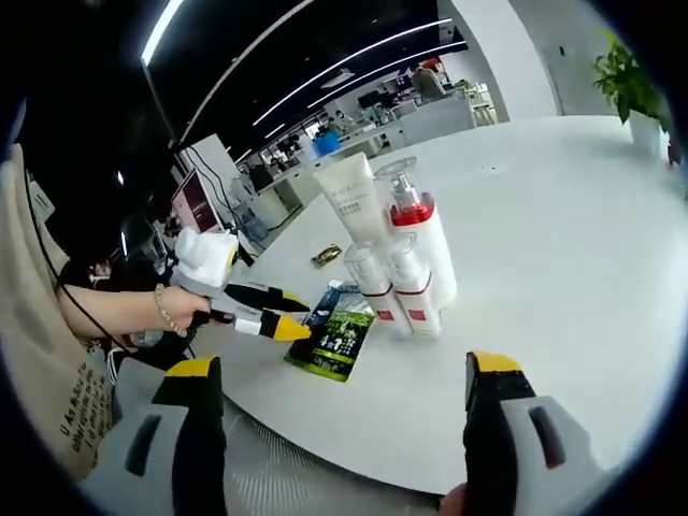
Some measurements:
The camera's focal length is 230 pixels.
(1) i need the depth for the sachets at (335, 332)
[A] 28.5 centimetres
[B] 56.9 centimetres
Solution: A
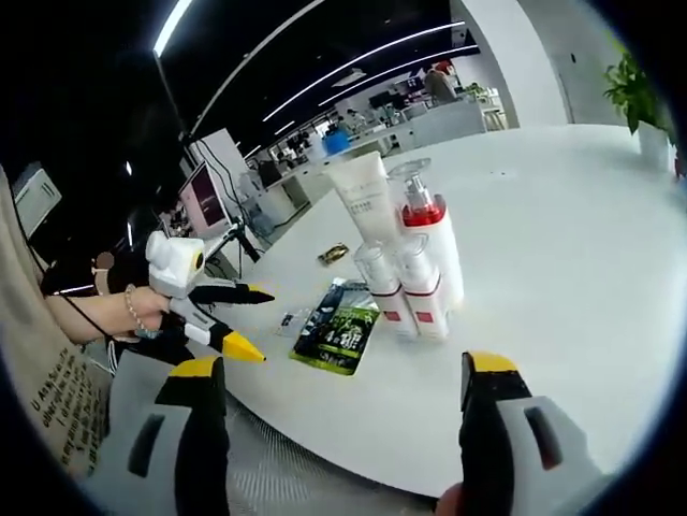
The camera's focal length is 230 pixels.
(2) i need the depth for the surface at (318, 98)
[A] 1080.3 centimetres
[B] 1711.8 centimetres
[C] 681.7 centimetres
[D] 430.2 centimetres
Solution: D
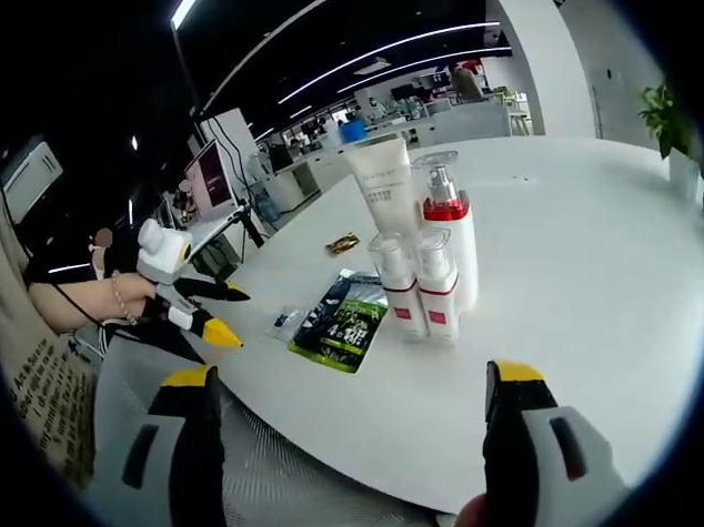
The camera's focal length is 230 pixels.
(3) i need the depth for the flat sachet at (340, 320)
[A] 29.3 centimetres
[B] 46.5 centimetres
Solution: A
